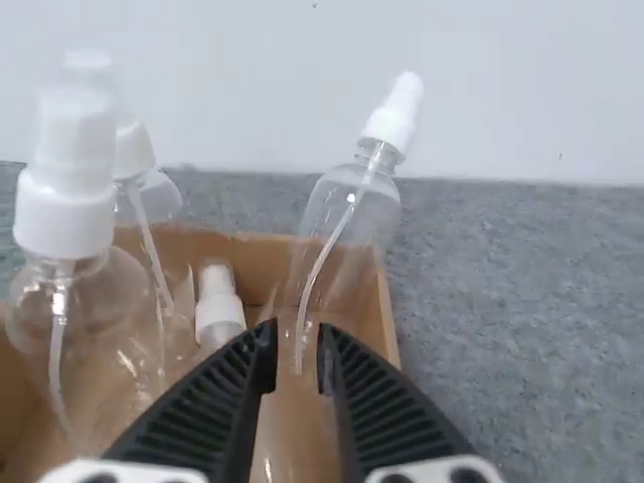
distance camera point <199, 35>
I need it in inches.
13.5 in.
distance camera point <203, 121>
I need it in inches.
15.1 in.
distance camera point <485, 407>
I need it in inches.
9.7 in.
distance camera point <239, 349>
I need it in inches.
4.6 in.
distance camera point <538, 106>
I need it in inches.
15.3 in.
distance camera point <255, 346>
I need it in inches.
4.6 in.
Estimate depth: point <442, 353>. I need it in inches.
10.6 in.
